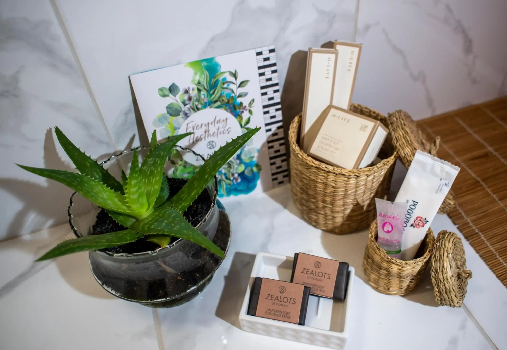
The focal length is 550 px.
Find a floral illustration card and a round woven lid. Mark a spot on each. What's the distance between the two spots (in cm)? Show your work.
Floral illustration card: pixel (221, 114), depth: about 64.6 cm
Round woven lid: pixel (412, 144), depth: about 59.6 cm
Gap in the image plane: about 21.3 cm
Depth gap = 64.6 - 59.6 = 5.0 cm
Distance = sqrt(gap in the image plane^2 + depth gap^2) = sqrt(21.3^2 + 5.0^2) = 21.9 cm
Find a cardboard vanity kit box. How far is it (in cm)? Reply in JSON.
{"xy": [345, 139], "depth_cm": 60.0}
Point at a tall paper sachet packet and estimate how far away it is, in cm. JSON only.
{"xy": [423, 198], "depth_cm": 57.3}
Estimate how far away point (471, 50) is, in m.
0.724
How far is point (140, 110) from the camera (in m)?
0.618
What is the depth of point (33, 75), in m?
0.572
